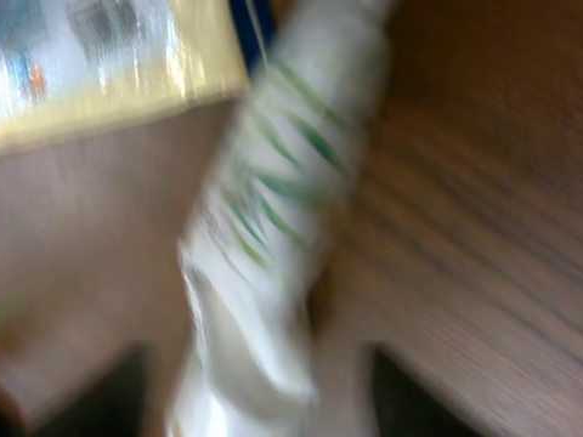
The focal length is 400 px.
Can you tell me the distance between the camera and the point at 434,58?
0.391 ft

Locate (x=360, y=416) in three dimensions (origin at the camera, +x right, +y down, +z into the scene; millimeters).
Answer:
(29, 86, 174)

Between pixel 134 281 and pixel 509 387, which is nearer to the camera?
pixel 509 387

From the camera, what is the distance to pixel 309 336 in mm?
165

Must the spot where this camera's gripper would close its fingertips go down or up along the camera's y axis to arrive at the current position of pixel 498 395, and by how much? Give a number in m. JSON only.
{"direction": "down", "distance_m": 0.029}

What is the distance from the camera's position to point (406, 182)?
0.134 m

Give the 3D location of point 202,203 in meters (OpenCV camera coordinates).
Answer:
(-0.038, -0.006, 0.164)

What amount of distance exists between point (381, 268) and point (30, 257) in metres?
0.200

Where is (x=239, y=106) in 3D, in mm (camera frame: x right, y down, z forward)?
(-19, -41, 143)

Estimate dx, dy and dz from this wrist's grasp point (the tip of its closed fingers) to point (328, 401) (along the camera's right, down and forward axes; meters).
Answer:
(0.025, 0.047, 0.083)

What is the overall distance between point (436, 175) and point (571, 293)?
0.055m

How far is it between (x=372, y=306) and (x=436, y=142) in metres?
0.065

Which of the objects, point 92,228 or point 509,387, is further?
point 92,228

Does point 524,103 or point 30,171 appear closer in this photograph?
point 524,103

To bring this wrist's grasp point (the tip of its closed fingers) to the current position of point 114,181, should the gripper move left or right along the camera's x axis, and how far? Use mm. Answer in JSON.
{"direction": "left", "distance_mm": 73}

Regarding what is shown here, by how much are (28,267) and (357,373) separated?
7.76 inches

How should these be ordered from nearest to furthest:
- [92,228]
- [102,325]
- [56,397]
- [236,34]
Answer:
[236,34]
[92,228]
[102,325]
[56,397]

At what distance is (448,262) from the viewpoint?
0.139 meters

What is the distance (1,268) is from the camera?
0.234 m

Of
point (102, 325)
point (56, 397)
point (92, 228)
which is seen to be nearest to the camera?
point (92, 228)

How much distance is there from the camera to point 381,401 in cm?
7.9

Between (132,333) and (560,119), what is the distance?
207 mm

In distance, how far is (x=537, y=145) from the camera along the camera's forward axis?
119 mm

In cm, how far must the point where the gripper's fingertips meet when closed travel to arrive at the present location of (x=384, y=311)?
7.3

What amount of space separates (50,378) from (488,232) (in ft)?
0.929

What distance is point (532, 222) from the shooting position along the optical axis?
12.6cm

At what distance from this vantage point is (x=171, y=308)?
0.630 ft
